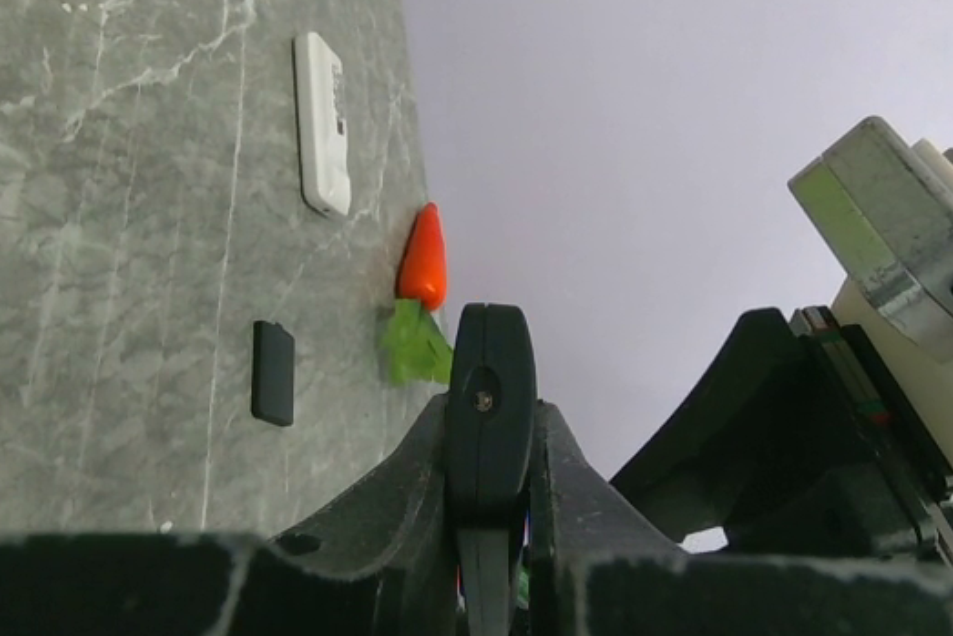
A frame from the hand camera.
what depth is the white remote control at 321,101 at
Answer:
510 mm
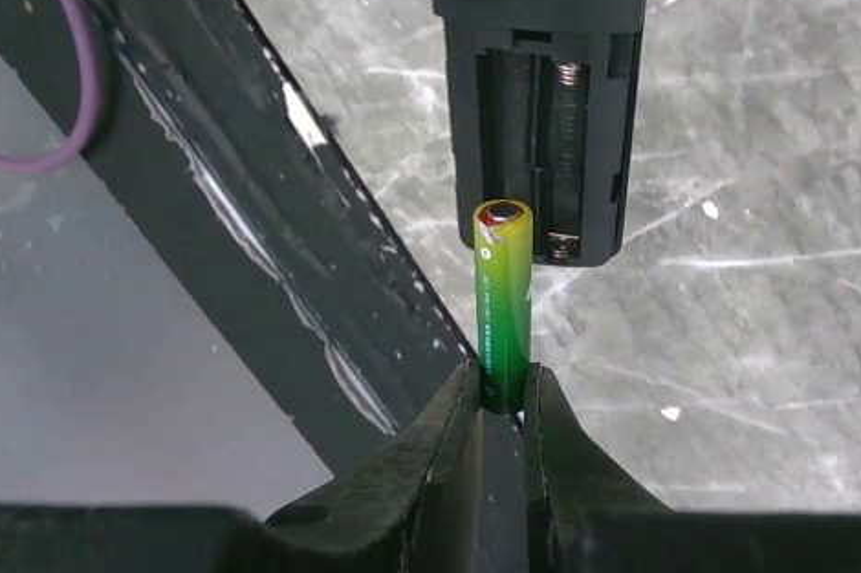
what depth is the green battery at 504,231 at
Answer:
121 mm
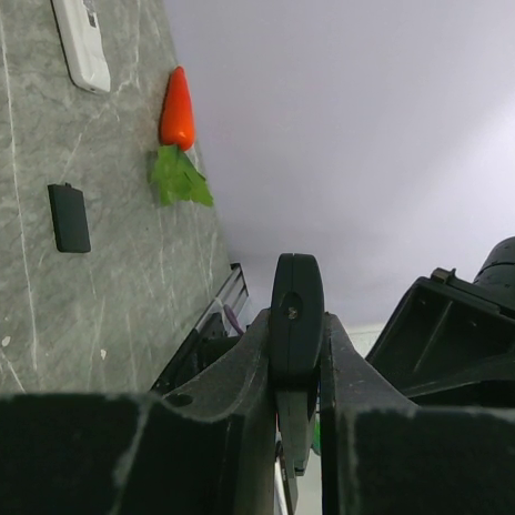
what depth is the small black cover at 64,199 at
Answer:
365 mm
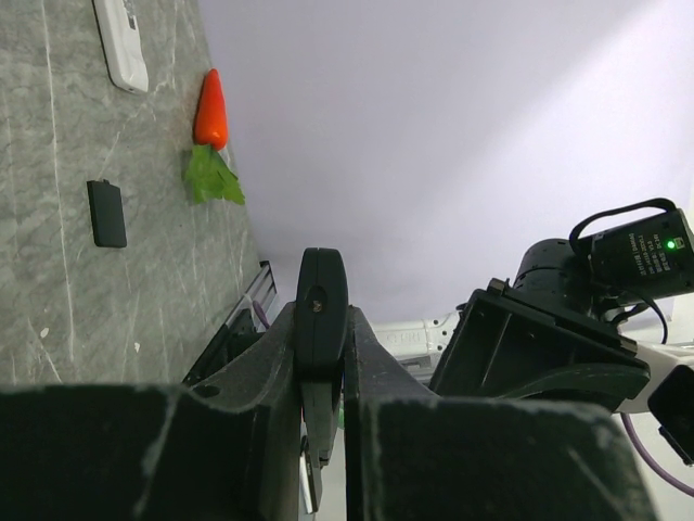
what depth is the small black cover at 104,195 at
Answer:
368 mm
